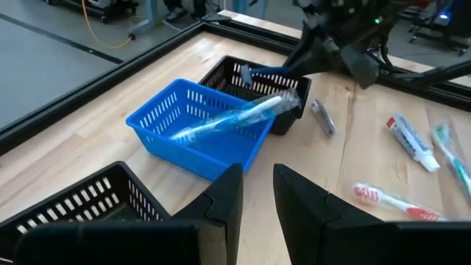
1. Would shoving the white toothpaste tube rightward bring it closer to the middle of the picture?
no
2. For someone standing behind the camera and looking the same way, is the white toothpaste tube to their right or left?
right
